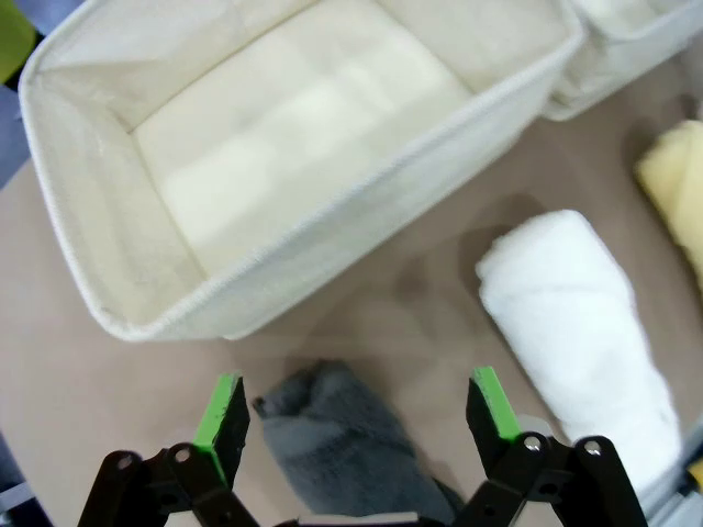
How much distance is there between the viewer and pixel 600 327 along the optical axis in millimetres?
204

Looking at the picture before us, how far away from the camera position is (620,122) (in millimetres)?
284

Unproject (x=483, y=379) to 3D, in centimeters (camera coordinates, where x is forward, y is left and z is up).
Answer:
(12.7, -4.6, -3.7)

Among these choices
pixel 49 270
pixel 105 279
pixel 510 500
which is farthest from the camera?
pixel 49 270

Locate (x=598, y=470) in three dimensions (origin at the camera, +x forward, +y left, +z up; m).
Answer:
(0.078, -0.063, -0.051)

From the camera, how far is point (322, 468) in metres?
0.204

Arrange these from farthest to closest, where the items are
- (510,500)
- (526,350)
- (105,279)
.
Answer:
(526,350) > (105,279) > (510,500)

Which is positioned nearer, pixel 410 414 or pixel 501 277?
pixel 501 277

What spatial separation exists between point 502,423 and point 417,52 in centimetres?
29.2

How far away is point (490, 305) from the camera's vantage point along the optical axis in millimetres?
239

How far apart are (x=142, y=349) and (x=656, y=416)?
0.382 meters

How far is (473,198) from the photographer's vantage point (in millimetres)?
284

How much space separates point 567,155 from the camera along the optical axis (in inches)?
11.16

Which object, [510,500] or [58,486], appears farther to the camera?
[58,486]

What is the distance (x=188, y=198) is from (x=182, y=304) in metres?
0.170

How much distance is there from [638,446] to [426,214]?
22.5 cm

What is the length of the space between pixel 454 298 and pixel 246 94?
229 millimetres

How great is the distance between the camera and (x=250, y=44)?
296mm

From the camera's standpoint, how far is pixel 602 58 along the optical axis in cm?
19.6

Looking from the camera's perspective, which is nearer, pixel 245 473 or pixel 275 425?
pixel 275 425

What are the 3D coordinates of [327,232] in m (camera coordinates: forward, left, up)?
(0.173, 0.010, 0.016)

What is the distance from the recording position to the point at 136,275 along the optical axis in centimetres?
20.4

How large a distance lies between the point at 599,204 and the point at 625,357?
0.448 ft
